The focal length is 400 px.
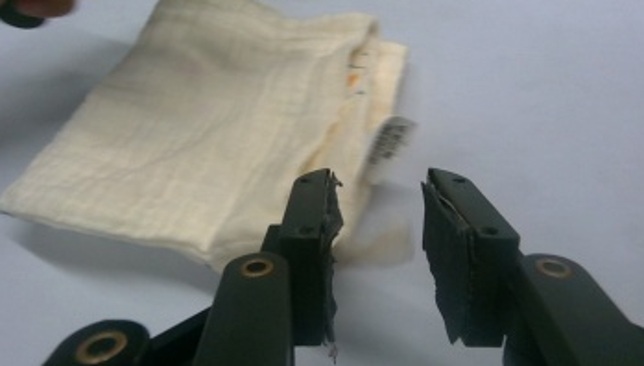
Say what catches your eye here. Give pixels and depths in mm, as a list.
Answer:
- cloth (203,134): 191 mm

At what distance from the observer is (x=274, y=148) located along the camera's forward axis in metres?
0.18

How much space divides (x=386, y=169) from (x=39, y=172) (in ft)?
0.50

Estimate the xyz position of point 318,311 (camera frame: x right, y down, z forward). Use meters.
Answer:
(-0.001, 0.024, 0.077)

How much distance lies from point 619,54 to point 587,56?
0.02 metres

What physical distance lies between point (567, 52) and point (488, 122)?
6.8cm

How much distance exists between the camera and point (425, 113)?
19.4 centimetres

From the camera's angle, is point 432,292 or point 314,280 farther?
point 432,292

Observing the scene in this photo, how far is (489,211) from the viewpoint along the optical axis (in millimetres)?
80

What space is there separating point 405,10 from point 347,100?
0.10 meters

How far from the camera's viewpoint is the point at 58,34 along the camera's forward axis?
11.31 inches

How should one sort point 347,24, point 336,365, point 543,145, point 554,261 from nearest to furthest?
1. point 554,261
2. point 336,365
3. point 543,145
4. point 347,24

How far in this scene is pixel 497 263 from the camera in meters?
0.07

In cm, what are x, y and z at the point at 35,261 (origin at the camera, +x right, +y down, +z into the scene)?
(-12.5, 3.4, 18.2)

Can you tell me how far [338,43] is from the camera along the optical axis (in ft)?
0.68

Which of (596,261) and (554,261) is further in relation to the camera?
(596,261)

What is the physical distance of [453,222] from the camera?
0.08m

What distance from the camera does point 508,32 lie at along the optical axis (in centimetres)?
21.9
